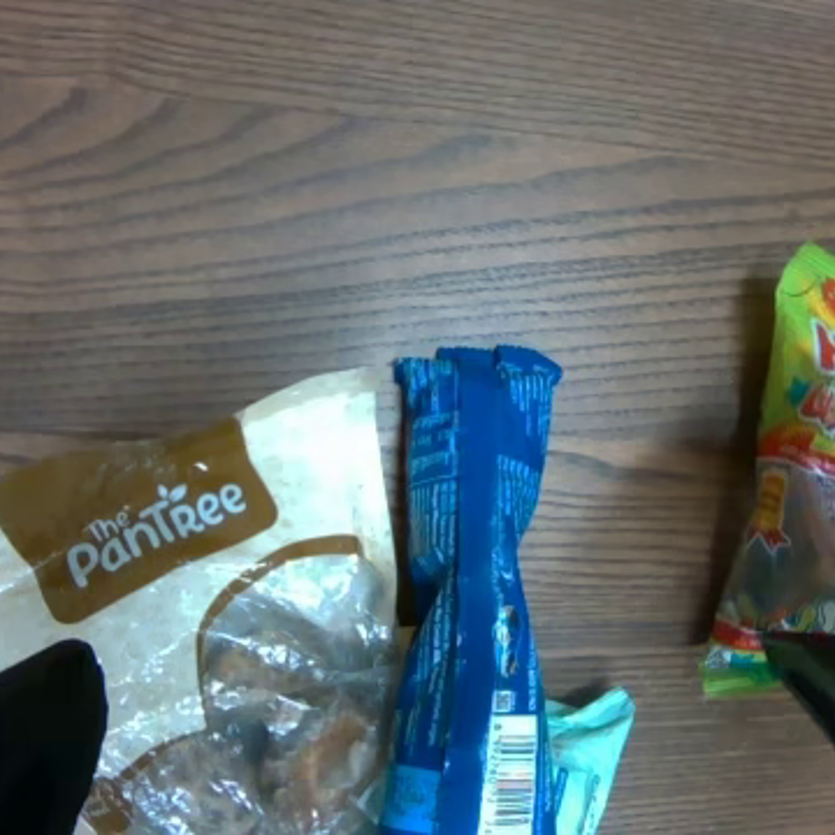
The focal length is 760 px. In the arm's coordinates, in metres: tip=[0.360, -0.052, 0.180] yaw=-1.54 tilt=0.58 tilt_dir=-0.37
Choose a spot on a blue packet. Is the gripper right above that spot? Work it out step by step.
Blue packet: pixel (469, 761)
Where the gripper would land: (367, 557)
Offset right in the image ~ 0.025 m
Offset up in the image ~ -0.054 m
Image right, in the arm's axes = (cos(yaw), sin(yaw)) = (cos(-1.54), sin(-1.54)) = (0.031, -1.000)
Image up, in the arm's axes = (-sin(yaw), cos(yaw)) = (1.000, 0.031)
Move = offset right * image right + offset up * image up = 0.025 * (0.031, -1.000) + (-0.054) * (1.000, 0.031) = (-0.053, -0.027) m
Goal = tip + move = (0.360, -0.052) + (-0.053, -0.027) = (0.307, -0.079) m
Distance to move = sqrt((-0.053)**2 + (-0.027)**2) = 0.059 m
Lined up (within 0.02 m)? 0.059 >= 0.02, so no
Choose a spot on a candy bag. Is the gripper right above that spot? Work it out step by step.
Candy bag: pixel (824, 578)
Where the gripper would land: (367, 557)
Offset right in the image ~ 0.165 m
Offset up in the image ~ -0.010 m
Image right, in the arm's axes = (cos(yaw), sin(yaw)) = (cos(-1.54), sin(-1.54)) = (0.031, -1.000)
Image up, in the arm's axes = (-sin(yaw), cos(yaw)) = (1.000, 0.031)
Move = offset right * image right + offset up * image up = 0.165 * (0.031, -1.000) + (-0.010) * (1.000, 0.031) = (-0.005, -0.165) m
Goal = tip + move = (0.360, -0.052) + (-0.005, -0.165) = (0.355, -0.217) m
Distance to move = sqrt((-0.005)**2 + (-0.165)**2) = 0.165 m
Lined up (within 0.02 m)? 0.165 >= 0.02, so no
